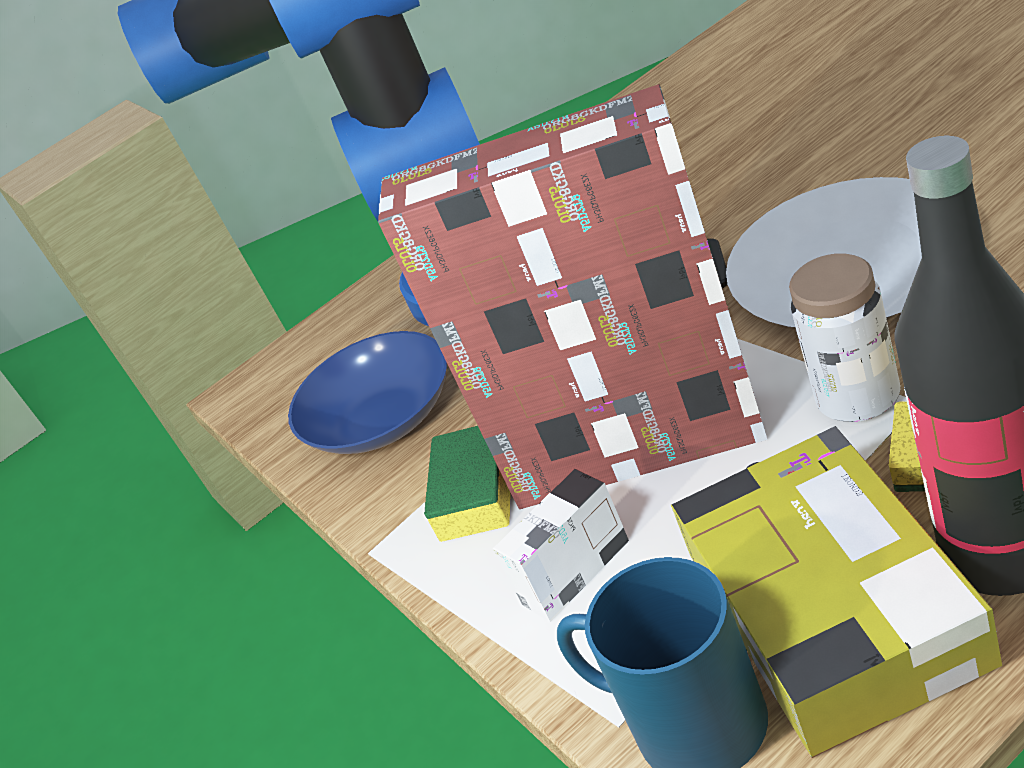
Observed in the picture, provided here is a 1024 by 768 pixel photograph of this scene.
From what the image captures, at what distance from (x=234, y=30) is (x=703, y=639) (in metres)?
0.700

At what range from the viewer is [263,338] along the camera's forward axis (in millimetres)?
2430

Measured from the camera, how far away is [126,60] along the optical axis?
10.379ft

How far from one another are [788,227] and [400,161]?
0.348 metres

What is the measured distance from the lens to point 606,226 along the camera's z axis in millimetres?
836

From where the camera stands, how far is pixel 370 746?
204.4 cm

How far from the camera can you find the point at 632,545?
92.4 cm

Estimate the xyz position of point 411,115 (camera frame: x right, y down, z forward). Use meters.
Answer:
(-0.087, -0.233, 1.108)

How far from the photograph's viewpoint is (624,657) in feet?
2.575

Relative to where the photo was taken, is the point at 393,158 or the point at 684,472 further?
the point at 393,158

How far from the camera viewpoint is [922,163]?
63.3 centimetres

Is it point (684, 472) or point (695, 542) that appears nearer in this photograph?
point (695, 542)

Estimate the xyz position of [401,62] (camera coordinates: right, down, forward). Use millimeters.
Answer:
(-94, -274, 1089)

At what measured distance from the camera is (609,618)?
2.510 ft

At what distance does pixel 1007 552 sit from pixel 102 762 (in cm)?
185.8

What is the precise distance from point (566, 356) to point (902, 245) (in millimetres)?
349

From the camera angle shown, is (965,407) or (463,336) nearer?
(965,407)
